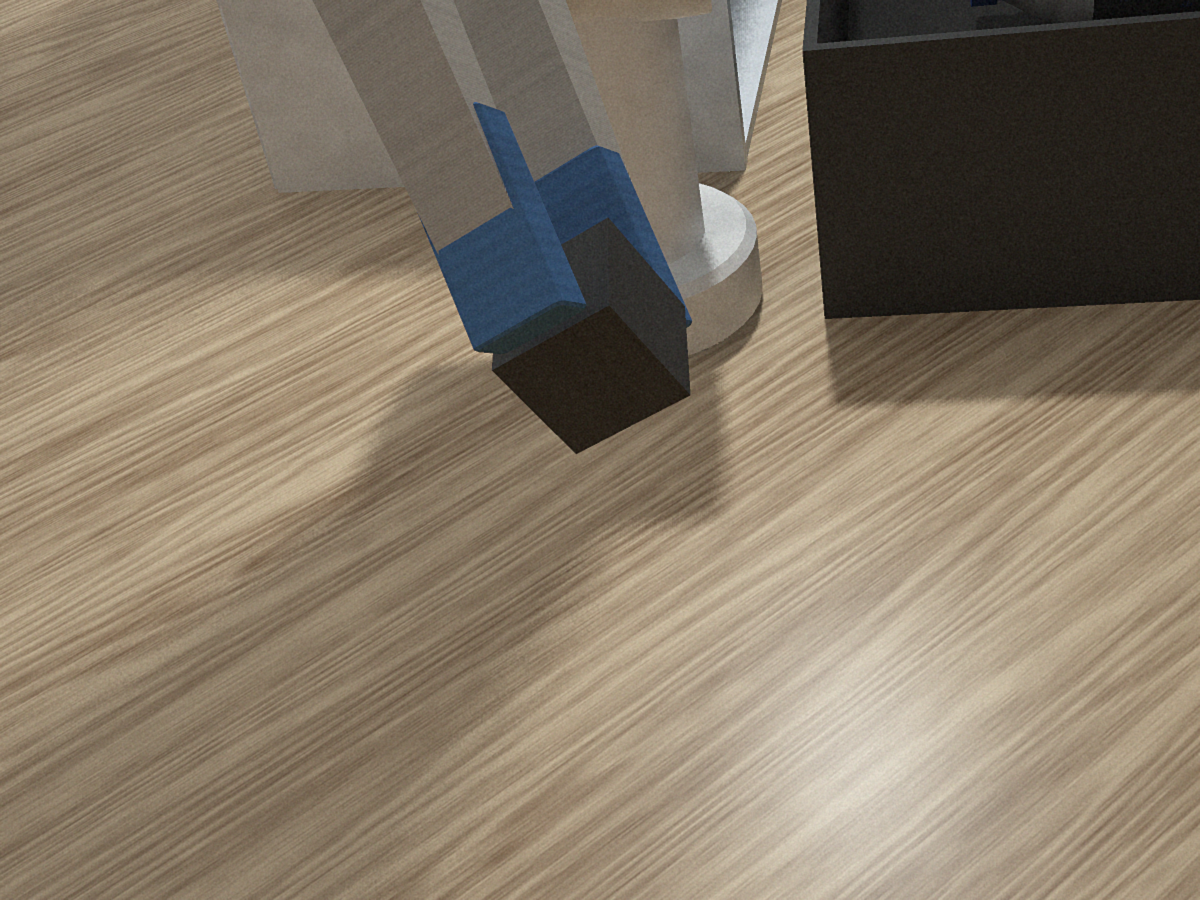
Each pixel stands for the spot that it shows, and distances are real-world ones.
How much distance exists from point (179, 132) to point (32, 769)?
0.475m

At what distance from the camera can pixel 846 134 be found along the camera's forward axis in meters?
0.626

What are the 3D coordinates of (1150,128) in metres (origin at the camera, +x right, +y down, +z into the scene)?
(0.204, -0.119, 0.608)

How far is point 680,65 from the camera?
632 millimetres

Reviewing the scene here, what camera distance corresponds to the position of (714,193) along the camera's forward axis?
705 mm

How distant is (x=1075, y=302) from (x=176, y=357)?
389 millimetres

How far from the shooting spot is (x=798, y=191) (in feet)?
2.510

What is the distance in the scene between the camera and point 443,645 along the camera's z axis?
56.1 centimetres

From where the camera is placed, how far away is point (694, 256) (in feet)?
2.189

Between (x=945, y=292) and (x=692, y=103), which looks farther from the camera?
(x=692, y=103)

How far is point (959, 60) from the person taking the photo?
60.1 centimetres

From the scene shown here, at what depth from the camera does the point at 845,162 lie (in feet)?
2.077

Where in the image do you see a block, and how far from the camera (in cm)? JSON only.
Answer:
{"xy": [604, 346], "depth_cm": 25.3}

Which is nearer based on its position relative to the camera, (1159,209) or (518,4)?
(518,4)

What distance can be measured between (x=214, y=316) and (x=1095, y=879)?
1.559ft

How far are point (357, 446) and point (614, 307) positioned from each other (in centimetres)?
42.3

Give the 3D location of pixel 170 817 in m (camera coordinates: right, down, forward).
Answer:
(-0.136, 0.116, 0.518)

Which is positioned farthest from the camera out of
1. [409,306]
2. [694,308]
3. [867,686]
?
[409,306]
